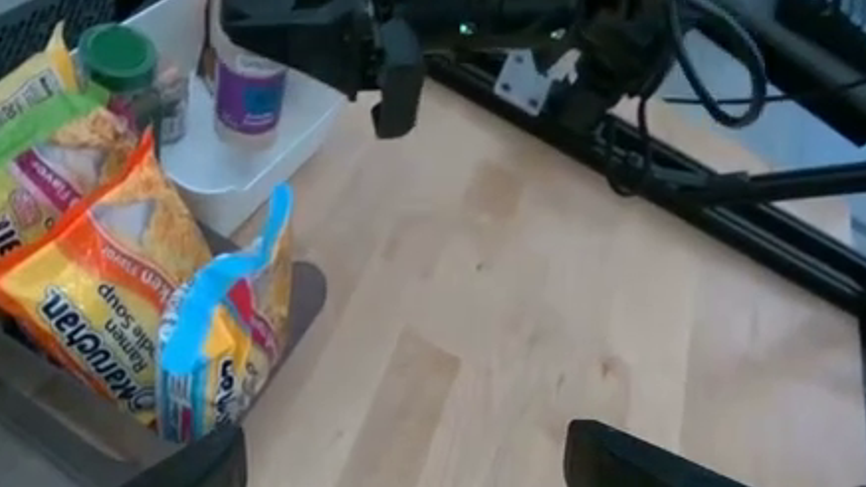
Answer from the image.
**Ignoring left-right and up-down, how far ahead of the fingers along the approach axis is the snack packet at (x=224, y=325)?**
192 mm

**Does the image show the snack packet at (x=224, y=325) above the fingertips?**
Yes

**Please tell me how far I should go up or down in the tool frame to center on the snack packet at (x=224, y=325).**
Down: 46 mm

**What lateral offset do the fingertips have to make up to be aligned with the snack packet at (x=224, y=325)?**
Left: 67 mm

